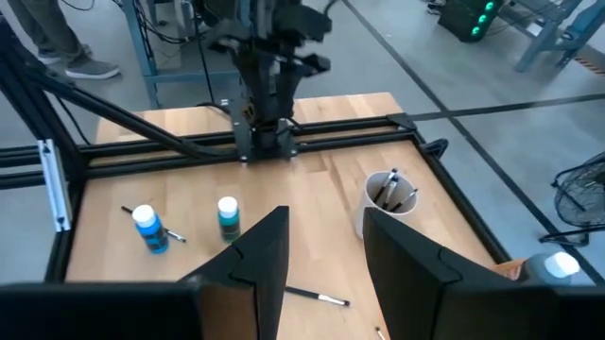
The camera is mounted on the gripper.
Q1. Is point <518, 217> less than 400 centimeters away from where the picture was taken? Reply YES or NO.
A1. YES.

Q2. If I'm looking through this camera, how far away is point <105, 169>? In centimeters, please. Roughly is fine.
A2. 58 centimeters.

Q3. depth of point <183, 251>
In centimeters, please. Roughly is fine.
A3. 51 centimeters.

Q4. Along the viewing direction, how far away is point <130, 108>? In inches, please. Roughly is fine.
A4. 74 inches.

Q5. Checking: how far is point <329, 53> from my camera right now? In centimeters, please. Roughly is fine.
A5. 270 centimeters.

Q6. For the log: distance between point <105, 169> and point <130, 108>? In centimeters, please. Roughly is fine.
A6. 151 centimeters.

